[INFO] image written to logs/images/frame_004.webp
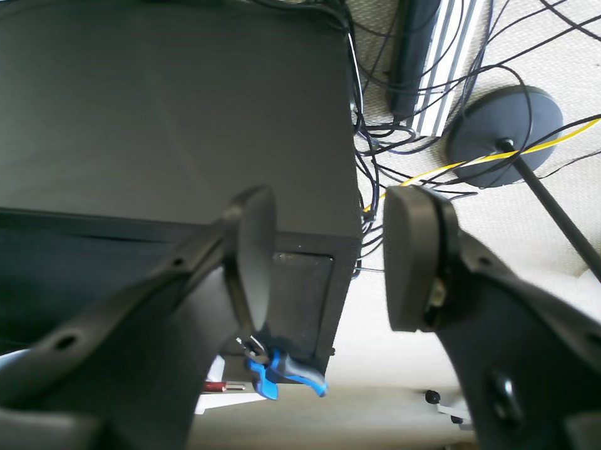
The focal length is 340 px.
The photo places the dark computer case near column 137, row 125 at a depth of 26.0 centimeters.
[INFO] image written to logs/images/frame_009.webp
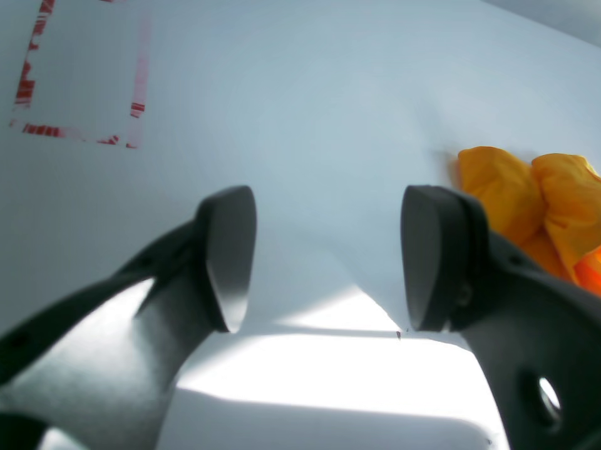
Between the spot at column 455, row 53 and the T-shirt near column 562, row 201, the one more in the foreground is the T-shirt near column 562, row 201.
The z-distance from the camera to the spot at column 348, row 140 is 34.9 centimeters.
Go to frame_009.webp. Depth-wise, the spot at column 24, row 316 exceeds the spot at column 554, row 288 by 17.3 centimeters.
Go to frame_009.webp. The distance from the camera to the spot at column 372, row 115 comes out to 37.0 centimeters.
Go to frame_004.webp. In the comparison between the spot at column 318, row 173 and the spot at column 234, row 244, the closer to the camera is the spot at column 234, row 244.
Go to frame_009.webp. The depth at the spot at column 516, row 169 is 33.8 centimeters.
